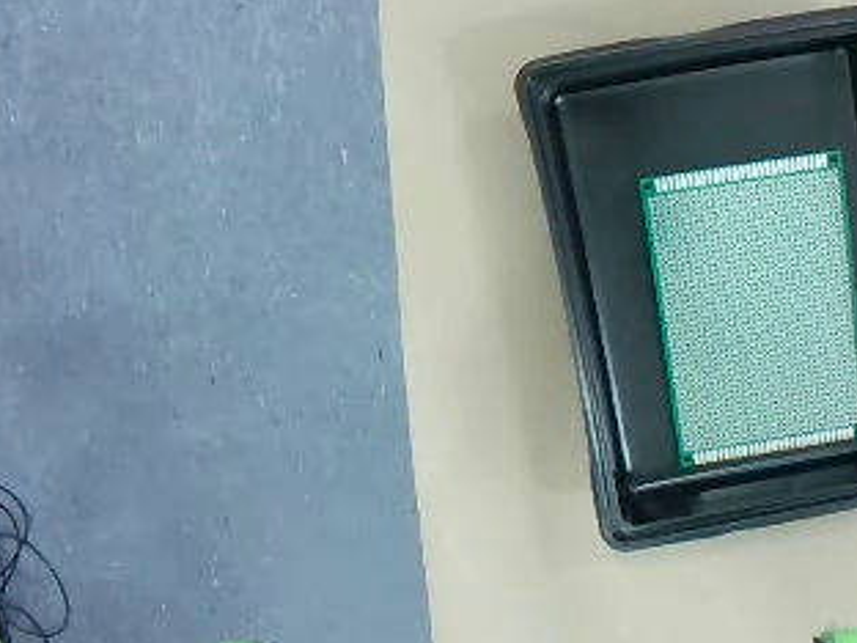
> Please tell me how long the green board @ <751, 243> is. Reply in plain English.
Physically, the green board @ <751, 243> is about 119 millimetres in length.
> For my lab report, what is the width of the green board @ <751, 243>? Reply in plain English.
The width of the green board @ <751, 243> is 80 millimetres.
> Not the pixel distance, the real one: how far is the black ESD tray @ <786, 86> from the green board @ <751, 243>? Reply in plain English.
Between the black ESD tray @ <786, 86> and the green board @ <751, 243>, the distance is 63 millimetres.
